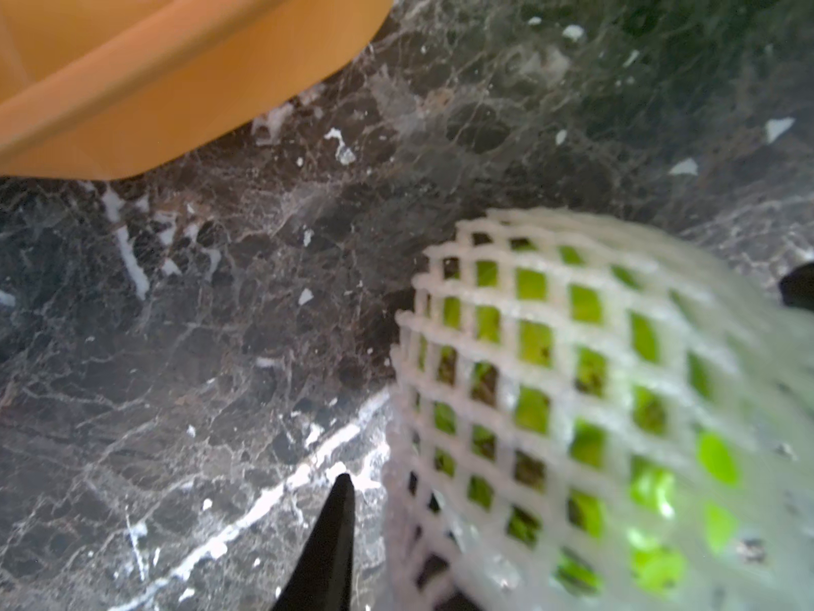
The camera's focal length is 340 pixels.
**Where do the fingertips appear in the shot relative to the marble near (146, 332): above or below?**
In the shot, the fingertips are below the marble near (146, 332).

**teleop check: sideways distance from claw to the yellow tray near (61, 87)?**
2.0 in left or so.

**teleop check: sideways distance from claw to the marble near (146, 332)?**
3.5 in left or so.

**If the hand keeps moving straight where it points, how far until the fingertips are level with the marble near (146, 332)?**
2.0 in or so.

